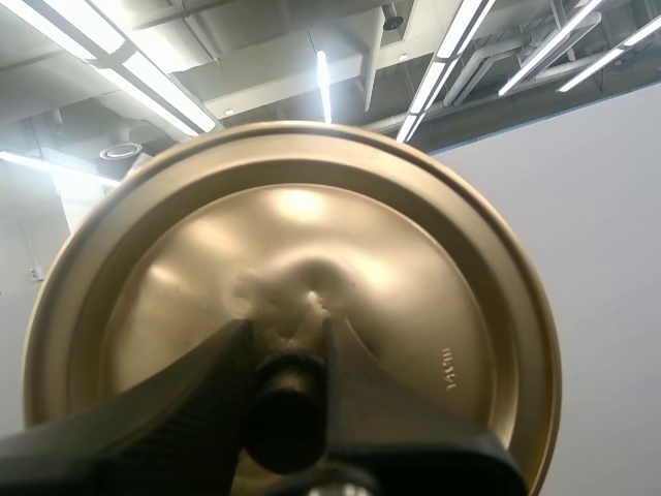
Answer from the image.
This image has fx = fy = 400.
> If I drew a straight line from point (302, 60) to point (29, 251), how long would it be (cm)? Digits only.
202.6
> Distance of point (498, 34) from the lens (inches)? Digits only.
108.7
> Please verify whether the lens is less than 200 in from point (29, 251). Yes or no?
Yes.
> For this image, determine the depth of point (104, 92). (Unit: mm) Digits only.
2206
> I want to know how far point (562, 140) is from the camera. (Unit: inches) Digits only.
18.5
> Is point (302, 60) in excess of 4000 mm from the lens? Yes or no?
No.
